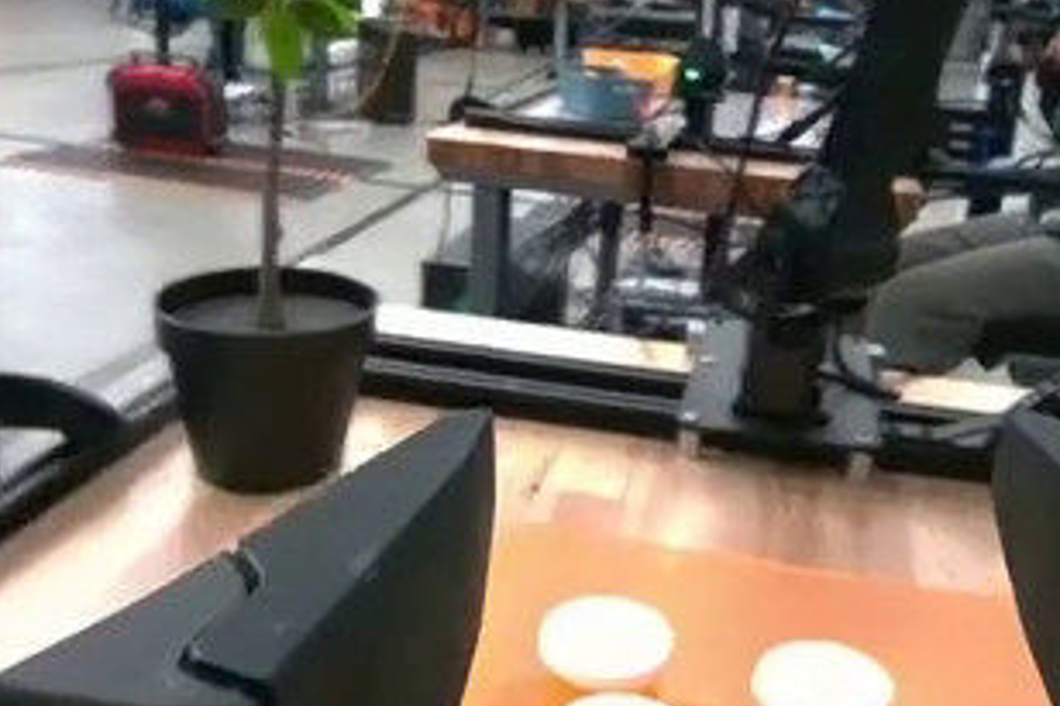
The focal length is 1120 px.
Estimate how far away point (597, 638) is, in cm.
39.3
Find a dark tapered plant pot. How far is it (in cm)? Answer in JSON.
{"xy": [263, 380], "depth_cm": 58.7}
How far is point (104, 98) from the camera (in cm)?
548.9
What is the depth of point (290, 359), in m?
0.589
